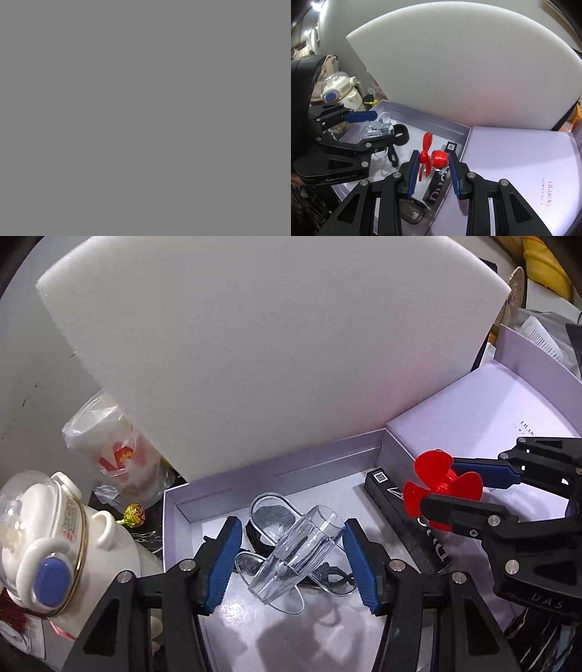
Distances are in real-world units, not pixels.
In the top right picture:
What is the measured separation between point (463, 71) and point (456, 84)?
0.024 metres

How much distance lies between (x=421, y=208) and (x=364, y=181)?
91mm

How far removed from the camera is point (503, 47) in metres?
0.067

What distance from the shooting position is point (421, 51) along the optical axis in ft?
0.333

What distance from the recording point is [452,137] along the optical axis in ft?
0.750

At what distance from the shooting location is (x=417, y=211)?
0.110 metres

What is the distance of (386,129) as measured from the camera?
14.9 centimetres

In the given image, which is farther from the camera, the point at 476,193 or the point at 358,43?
the point at 358,43

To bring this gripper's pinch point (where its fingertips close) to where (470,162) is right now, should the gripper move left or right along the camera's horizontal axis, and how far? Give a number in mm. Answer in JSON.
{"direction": "right", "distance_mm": 48}

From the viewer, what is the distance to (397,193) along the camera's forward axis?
60mm

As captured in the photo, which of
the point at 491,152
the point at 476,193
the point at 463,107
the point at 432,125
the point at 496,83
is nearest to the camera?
the point at 476,193

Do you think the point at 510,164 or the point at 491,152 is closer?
the point at 510,164

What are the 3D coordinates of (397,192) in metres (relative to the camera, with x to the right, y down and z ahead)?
(-0.024, 0.045, 0.061)

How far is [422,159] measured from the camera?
10.5 cm

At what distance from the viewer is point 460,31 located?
0.226ft

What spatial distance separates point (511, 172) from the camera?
0.104m

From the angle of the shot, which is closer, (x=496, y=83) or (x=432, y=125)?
(x=496, y=83)

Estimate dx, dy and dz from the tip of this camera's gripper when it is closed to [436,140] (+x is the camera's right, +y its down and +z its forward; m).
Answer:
(0.003, -0.001, 0.111)

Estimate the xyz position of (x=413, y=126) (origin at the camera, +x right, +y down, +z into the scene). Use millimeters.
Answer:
(-49, 5, 264)

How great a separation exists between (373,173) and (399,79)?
18.1 cm

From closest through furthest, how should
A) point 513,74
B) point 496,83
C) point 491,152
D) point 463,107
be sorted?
1. point 513,74
2. point 496,83
3. point 491,152
4. point 463,107

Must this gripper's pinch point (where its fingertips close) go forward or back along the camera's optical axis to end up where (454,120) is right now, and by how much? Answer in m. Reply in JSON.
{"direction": "forward", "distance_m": 0.078}

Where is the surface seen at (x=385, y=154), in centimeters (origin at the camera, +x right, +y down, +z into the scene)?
(-10.2, 6.3, 21.1)

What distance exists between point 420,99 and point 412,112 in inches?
2.07

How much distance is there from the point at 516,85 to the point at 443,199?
0.156 meters

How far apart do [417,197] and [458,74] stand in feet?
0.630

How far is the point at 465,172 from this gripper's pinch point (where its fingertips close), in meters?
0.054
